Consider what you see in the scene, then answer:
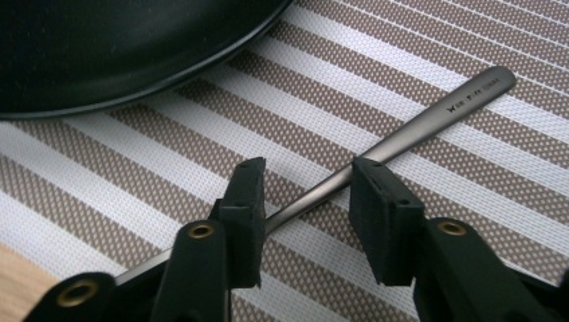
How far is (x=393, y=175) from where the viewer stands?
79 millimetres

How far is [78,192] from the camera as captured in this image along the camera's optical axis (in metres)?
0.112

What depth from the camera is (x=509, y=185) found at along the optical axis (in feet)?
0.372

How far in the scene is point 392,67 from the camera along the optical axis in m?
0.130

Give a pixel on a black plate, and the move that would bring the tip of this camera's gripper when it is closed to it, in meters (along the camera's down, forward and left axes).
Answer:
(136, 46), offset (-0.054, 0.008, 0.070)

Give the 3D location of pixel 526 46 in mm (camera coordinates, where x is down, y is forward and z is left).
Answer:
(-53, 134, -112)

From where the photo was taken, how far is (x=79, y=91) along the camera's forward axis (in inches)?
3.91

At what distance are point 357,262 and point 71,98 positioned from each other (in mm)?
113

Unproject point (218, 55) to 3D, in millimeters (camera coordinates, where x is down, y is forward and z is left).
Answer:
(-36, 100, 23)

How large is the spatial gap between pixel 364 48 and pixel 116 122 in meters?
0.113

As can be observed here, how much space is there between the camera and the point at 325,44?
0.438 ft

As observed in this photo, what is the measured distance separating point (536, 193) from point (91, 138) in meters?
0.178

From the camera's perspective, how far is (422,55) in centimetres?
13.2

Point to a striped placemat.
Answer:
[471, 222]

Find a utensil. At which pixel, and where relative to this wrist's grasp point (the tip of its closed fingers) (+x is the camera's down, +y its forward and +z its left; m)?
[431,121], offset (-0.022, 0.002, -0.049)

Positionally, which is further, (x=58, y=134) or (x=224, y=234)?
(x=58, y=134)

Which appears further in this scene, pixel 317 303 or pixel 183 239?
pixel 317 303

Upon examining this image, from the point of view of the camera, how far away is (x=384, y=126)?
0.397 ft

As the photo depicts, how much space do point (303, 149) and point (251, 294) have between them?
57mm

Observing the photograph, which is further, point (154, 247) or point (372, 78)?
point (372, 78)
